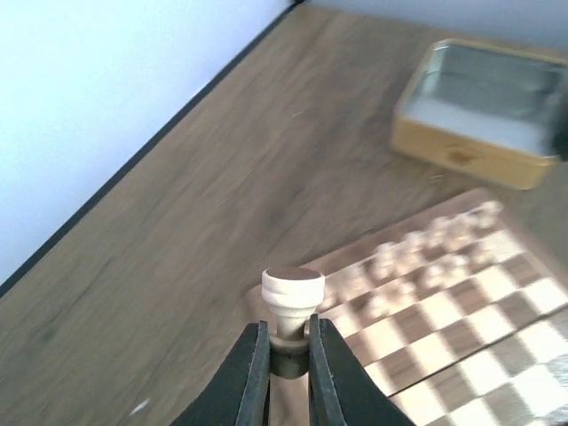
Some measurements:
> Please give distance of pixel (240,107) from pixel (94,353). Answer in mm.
397 mm.
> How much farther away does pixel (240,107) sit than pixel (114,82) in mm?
85 mm.
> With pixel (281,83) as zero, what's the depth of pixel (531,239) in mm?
-229 mm.
